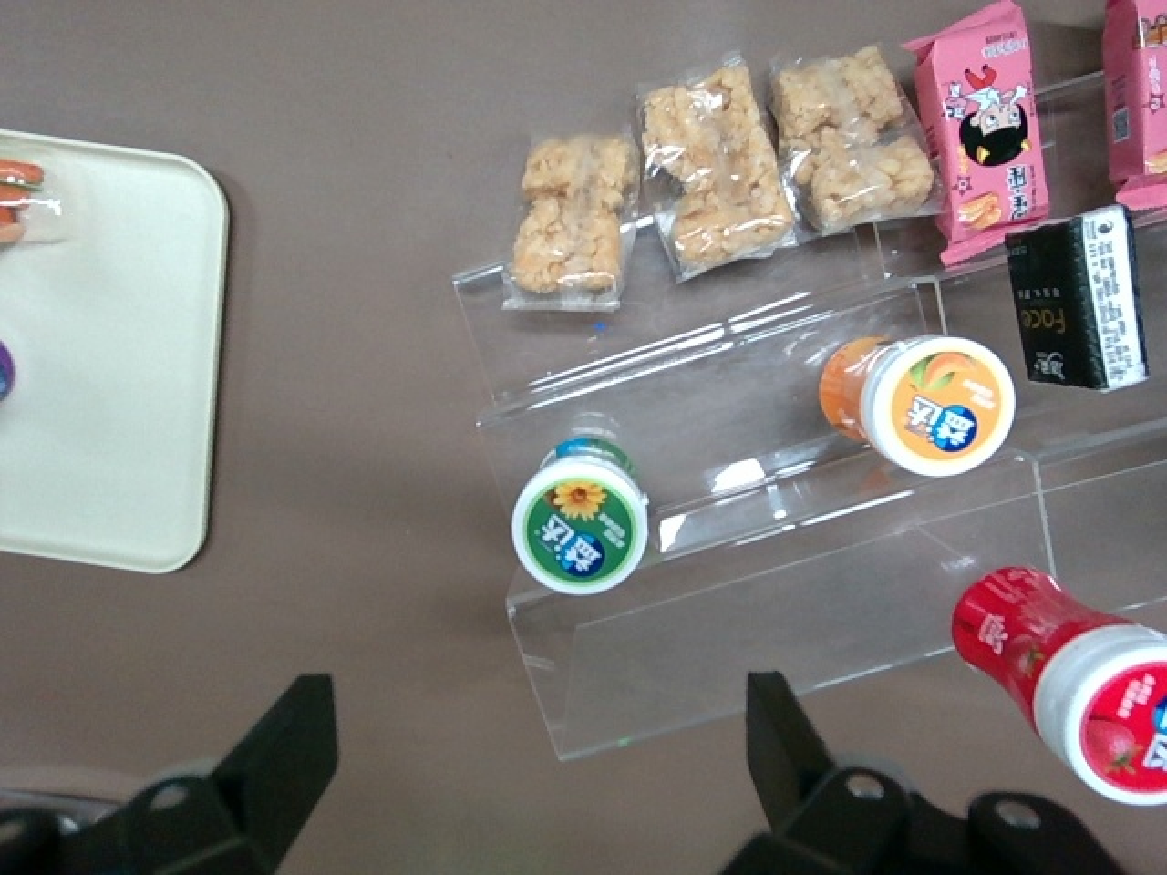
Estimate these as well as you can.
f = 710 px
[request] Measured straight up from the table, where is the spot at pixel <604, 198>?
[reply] roughly 4.0 centimeters
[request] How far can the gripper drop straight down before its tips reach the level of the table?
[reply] roughly 29.9 centimeters
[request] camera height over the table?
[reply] roughly 44.5 centimeters
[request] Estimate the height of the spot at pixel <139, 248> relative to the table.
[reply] roughly 0.0 centimeters
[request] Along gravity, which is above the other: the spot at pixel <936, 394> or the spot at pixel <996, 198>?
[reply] the spot at pixel <936, 394>
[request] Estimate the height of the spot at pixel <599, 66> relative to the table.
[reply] roughly 0.0 centimeters
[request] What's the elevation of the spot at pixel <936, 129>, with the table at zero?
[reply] roughly 6.0 centimeters
